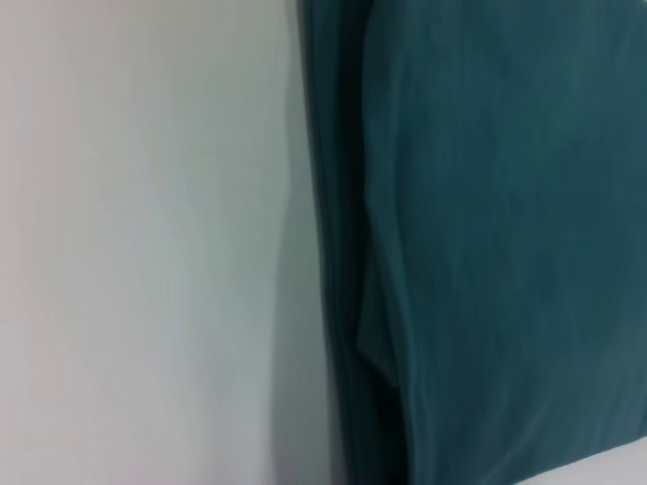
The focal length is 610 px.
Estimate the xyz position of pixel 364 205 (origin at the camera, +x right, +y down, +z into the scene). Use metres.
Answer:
(0.015, -0.013, 0.197)

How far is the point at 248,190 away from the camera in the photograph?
0.18 meters

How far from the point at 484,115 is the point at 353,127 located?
0.07 m

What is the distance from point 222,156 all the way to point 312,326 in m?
0.06

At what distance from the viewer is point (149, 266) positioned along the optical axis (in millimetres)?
157

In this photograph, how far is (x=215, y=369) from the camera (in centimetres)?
16.5

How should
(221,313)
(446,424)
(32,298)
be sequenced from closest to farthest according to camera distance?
(32,298) < (221,313) < (446,424)

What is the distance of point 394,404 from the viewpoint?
197mm

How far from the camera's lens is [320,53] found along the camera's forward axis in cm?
19.5

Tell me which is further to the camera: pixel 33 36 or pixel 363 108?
pixel 363 108

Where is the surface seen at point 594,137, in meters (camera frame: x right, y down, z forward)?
(0.131, -0.051, 0.292)

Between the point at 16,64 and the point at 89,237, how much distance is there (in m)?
0.04

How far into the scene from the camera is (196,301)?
0.16 metres

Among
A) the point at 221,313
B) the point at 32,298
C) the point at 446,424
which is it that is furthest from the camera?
the point at 446,424

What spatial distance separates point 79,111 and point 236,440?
94 millimetres

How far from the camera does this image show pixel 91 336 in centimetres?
14.6

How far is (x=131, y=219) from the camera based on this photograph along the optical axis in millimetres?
155

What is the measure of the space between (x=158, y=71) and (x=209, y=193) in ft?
0.11

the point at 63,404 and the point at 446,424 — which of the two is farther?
the point at 446,424

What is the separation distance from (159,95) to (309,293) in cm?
7.1

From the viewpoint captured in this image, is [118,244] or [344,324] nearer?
[118,244]

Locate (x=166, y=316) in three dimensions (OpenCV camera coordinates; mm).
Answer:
(-39, 18, 158)

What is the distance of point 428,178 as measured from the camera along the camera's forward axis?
0.707 ft
